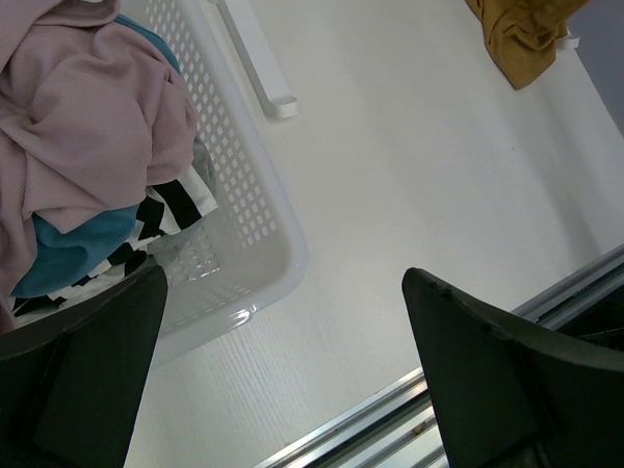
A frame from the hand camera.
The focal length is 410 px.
Which side of the image would the mauve garment at (77, 119) move toward on its way to the laundry basket at (243, 260), the left or the right?
Right
Which way in the image, up or down, should the robot move the mauve garment at (77, 119) to put it at the laundry basket at (243, 260)?
Down
Would you say the laundry basket at (243, 260) is farther from the viewer than the mauve garment at (77, 119), or closer to the viewer?
Farther
